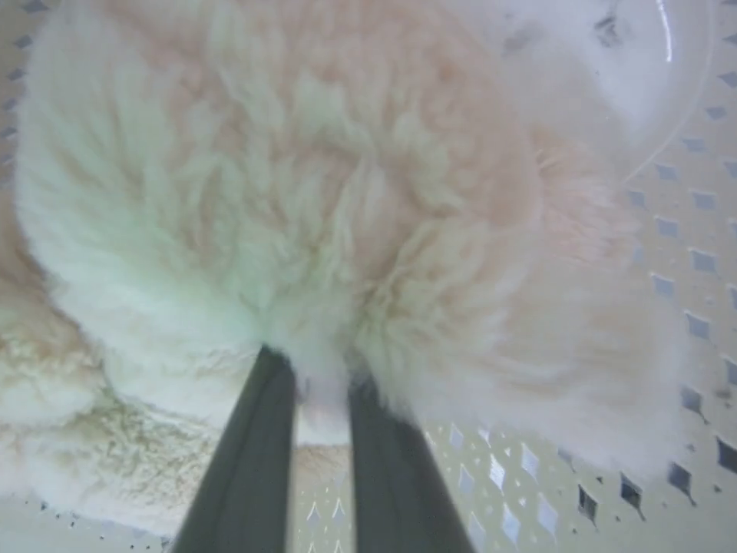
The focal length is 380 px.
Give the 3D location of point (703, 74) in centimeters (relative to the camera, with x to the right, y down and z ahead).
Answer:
(10.3, -6.2, 11.8)

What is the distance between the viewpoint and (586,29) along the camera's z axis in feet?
0.409

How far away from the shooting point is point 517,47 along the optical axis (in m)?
0.128

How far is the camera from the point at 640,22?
121mm

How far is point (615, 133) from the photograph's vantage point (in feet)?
0.457

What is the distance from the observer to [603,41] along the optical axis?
4.96 inches

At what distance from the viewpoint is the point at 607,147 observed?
0.142 m

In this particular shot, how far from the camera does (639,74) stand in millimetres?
129

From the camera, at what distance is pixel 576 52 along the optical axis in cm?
12.9

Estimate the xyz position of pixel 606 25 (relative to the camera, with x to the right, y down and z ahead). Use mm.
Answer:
(77, -81, 123)
